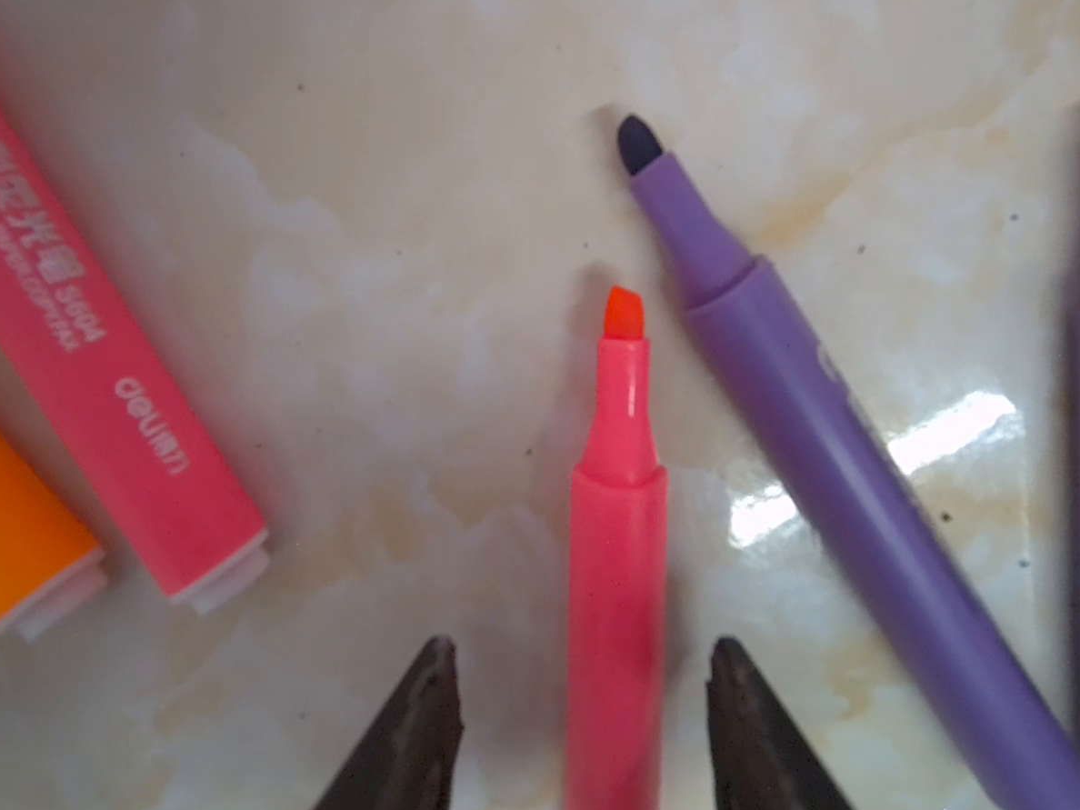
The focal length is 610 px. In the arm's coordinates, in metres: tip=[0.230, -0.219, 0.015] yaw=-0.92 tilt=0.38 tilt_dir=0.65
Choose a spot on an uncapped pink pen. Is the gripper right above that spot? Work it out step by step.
Uncapped pink pen: pixel (616, 535)
Where the gripper would land: (573, 678)
Offset right in the image: about 0.006 m
Offset up in the image: about 0.023 m
Image right, in the arm's axes = (cos(yaw), sin(yaw)) = (cos(-0.92), sin(-0.92)) = (0.606, -0.796)
Image up, in the arm's axes = (-sin(yaw), cos(yaw)) = (0.796, 0.606)
Move = offset right * image right + offset up * image up = 0.006 * (0.606, -0.796) + 0.023 * (0.796, 0.606) = (0.022, 0.009) m
Target = tip + move = (0.230, -0.219) + (0.022, 0.009) = (0.252, -0.210) m
Length of the move = sqrt(0.022^2 + 0.009^2) = 0.024 m
Lined up (within 0.02 m)? 0.024 >= 0.02, so no
